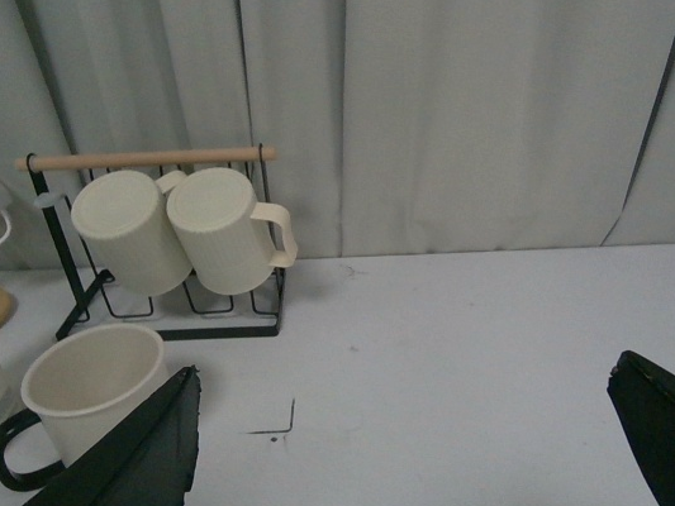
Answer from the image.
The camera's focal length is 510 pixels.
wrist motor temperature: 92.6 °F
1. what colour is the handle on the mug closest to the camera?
The handle on the closest mug is black.
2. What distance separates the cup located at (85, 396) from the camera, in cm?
approx. 39.9 cm
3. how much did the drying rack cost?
Can't tell from a photo.
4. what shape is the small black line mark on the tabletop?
L-shaped, a right-angle corner
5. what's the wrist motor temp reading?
The wrist motor temperature reads 92.6 °F.
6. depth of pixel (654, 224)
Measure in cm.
approx. 62.6 cm
